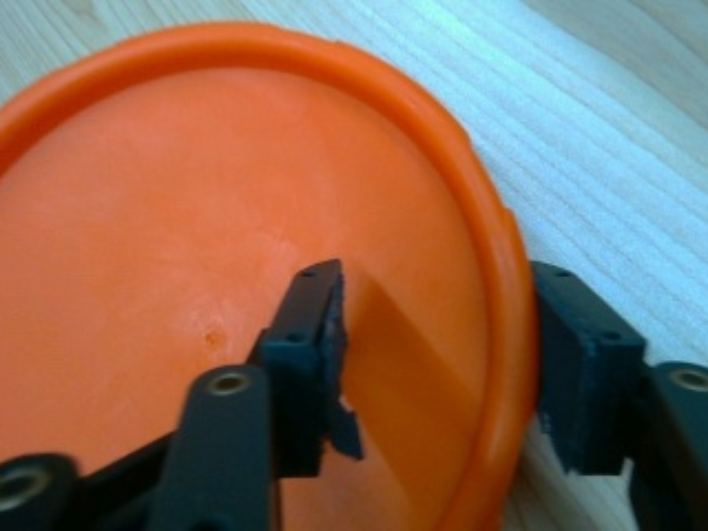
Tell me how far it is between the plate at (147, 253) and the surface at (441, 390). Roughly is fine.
73 mm
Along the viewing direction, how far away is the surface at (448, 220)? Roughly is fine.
97 mm
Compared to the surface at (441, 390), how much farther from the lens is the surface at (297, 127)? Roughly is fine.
24 mm
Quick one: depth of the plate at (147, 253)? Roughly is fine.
114 mm
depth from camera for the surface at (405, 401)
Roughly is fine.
92 mm
